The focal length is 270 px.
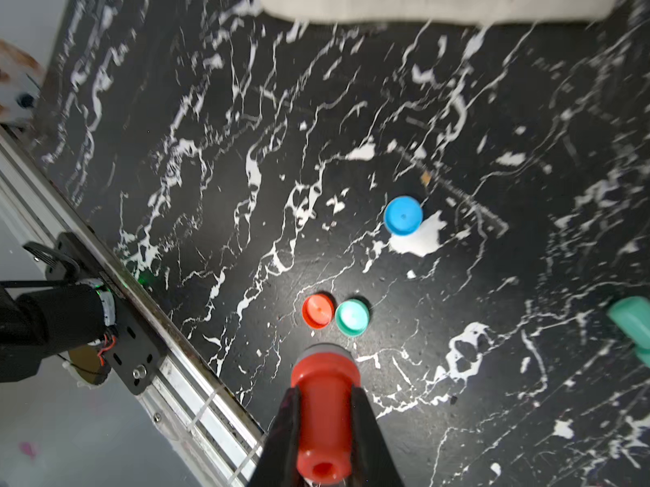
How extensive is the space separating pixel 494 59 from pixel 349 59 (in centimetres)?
9.9

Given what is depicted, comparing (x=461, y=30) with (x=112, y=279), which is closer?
(x=461, y=30)

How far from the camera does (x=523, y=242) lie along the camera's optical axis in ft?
0.574

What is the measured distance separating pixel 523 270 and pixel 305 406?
6.66 inches

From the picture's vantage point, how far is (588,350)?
0.541 ft

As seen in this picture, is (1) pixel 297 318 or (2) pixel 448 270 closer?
(2) pixel 448 270

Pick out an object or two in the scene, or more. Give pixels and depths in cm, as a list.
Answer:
- teal cap [351,317]: 21.4 cm
- blue cap [403,215]: 19.7 cm
- red stamp [323,380]: 8.7 cm
- red cap [318,311]: 22.6 cm

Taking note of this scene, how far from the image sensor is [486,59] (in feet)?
0.582

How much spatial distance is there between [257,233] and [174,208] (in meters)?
0.101

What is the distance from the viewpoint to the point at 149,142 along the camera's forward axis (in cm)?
28.7

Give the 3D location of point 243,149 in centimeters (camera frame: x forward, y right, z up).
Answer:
(24.7, -7.3, 7.8)

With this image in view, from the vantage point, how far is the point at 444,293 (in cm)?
19.4

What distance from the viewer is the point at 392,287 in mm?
207

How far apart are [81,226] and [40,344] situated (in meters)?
0.145

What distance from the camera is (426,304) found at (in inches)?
7.80

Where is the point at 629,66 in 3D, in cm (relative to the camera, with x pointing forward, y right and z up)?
(15.3, 17.4, 9.4)

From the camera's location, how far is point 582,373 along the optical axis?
167 millimetres

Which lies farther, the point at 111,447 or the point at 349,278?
the point at 111,447
